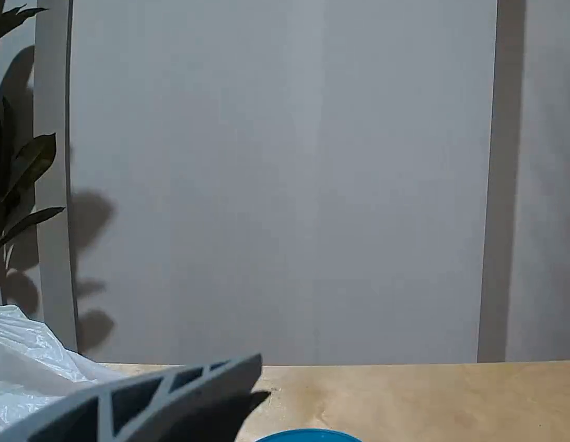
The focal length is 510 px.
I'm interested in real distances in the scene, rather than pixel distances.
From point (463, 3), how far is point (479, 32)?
9.3cm

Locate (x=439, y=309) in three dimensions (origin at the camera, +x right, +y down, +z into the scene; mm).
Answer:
(446, 272, 1483)

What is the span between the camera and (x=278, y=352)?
5.754ft

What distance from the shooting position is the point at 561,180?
1583mm

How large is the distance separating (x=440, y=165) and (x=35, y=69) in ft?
3.847

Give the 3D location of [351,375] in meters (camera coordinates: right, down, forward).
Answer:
(0.064, 0.164, 0.539)

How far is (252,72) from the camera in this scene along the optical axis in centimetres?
164.1

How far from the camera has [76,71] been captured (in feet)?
5.571

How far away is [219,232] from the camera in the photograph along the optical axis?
67.73 inches

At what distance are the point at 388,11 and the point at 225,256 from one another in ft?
2.994

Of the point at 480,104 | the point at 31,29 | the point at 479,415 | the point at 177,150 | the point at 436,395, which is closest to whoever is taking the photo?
the point at 479,415

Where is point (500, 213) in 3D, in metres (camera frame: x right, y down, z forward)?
(0.708, -0.024, 1.620)

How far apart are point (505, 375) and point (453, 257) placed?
984 millimetres

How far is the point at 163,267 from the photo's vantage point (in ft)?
5.759

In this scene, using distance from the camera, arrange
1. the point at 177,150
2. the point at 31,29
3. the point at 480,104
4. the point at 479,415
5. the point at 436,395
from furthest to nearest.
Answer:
the point at 177,150, the point at 31,29, the point at 480,104, the point at 436,395, the point at 479,415

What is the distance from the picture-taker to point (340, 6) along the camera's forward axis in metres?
1.402

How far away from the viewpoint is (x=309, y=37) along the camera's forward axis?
1.606m

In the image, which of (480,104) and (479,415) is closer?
(479,415)

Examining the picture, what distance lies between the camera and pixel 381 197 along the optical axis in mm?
1459

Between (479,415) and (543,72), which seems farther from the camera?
(543,72)

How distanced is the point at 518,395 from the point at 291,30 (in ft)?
4.579

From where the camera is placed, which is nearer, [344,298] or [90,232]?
[344,298]

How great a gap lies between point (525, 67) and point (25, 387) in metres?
1.620
